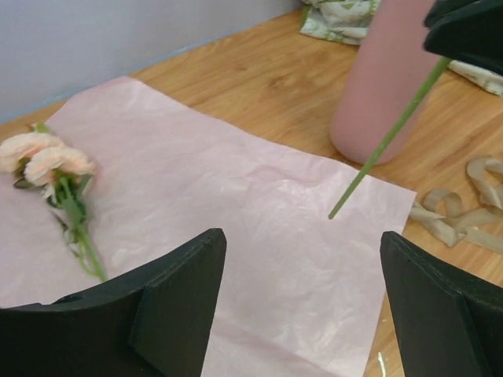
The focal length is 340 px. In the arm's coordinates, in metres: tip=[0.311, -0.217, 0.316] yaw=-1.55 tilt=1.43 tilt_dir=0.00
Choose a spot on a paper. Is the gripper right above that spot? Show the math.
Paper: at (193, 177)
Going straight down, the gripper lands at: (273, 338)
Error right in the picture: about -0.129 m
Error up in the picture: about 0.212 m
Picture right, in the arm's axes = (cos(yaw), sin(yaw)) = (cos(-1.55), sin(-1.55)) = (0.021, -1.000)
Picture up, in the arm's axes = (-sin(yaw), cos(yaw)) = (1.000, 0.021)
Move = error right * picture right + error up * picture up = -0.129 * (0.021, -1.000) + 0.212 * (1.000, 0.021) = (0.209, 0.133) m
Goal = tip + move = (0.311, -0.217) + (0.209, 0.133) = (0.520, -0.084) m
Length of the move = sqrt(0.209^2 + 0.133^2) = 0.248 m
Lined up (within 0.02 m)? 0.248 >= 0.02, so no
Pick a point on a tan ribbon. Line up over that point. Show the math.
Tan ribbon: at (450, 227)
Going straight down, the gripper lands at: (273, 338)
Error right in the picture: about 0.249 m
Error up in the picture: about 0.156 m
Picture right, in the arm's axes = (cos(yaw), sin(yaw)) = (cos(-1.55), sin(-1.55)) = (0.021, -1.000)
Picture up, in the arm's axes = (-sin(yaw), cos(yaw)) = (1.000, 0.021)
Move = error right * picture right + error up * picture up = 0.249 * (0.021, -1.000) + 0.156 * (1.000, 0.021) = (0.161, -0.246) m
Goal = tip + move = (0.311, -0.217) + (0.161, -0.246) = (0.472, -0.463) m
Length of the move = sqrt(0.161^2 + (-0.246)^2) = 0.294 m
Lined up already (within 0.02 m)? 0.294 >= 0.02, so no
